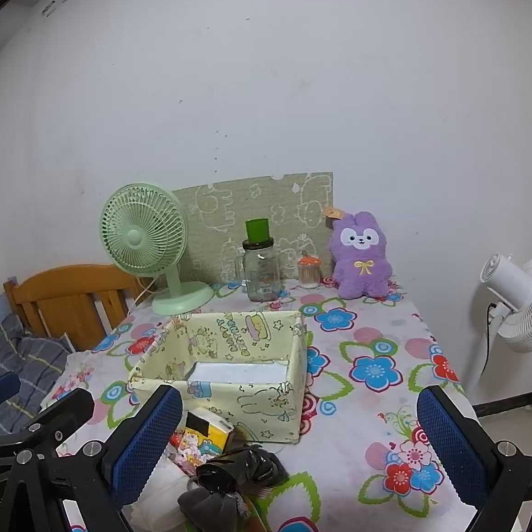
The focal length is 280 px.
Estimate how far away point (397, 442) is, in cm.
29.0
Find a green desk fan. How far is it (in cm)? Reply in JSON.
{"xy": [150, 241], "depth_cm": 51.6}
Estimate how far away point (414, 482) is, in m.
0.238
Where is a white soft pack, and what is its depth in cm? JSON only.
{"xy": [160, 497], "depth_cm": 19.7}
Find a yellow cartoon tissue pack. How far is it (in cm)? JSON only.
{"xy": [206, 440], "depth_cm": 25.2}
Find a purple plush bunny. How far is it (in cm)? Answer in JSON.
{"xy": [361, 257], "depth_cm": 61.8}
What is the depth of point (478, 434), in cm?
7.1
